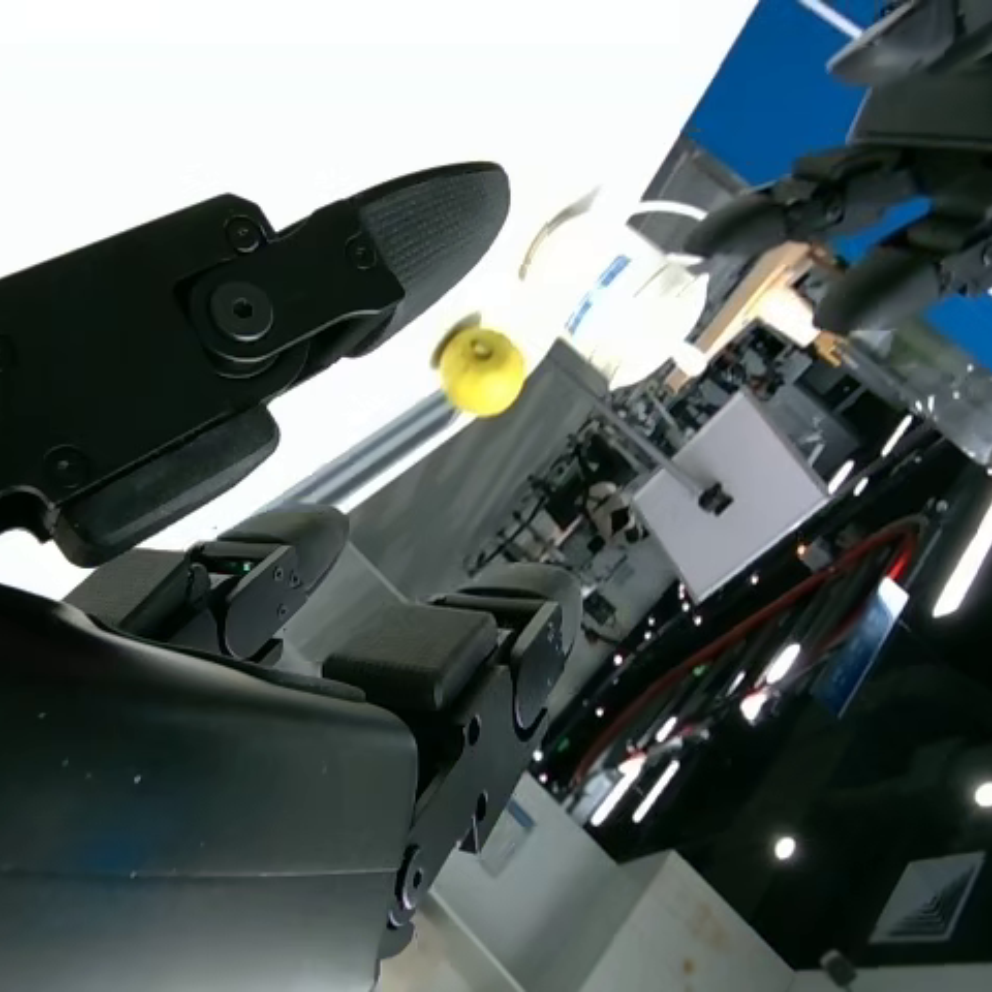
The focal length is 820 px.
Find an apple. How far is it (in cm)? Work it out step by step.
Location: (482, 366)
Edge pixels: (448, 401), (510, 340)
Size in the image = sqrt((510 - 448)**2 + (401 - 340)**2) = 87 px
True size ~ 5.5 cm
Distance from the camera = focal length * true size / size in the image = 820 * 5.5 / 87 = 51.8 cm
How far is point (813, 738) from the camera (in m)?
4.15
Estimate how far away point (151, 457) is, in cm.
8.0
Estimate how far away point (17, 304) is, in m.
0.07
